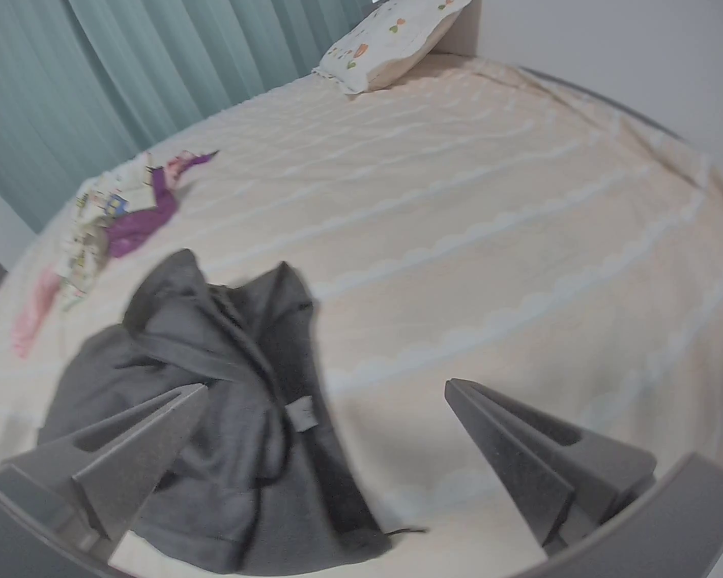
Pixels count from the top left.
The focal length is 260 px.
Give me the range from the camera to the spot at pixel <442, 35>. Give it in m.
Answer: 0.454 m
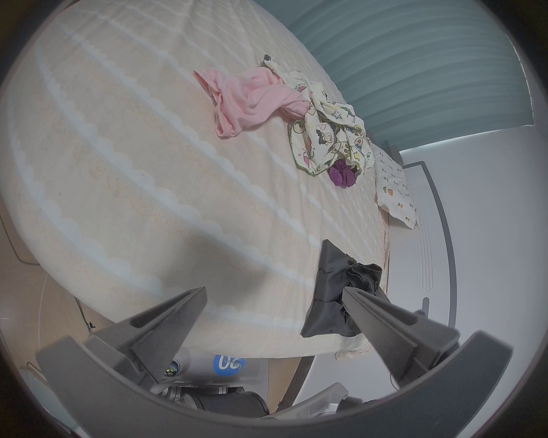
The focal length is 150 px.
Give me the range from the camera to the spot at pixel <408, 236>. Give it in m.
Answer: 0.782 m
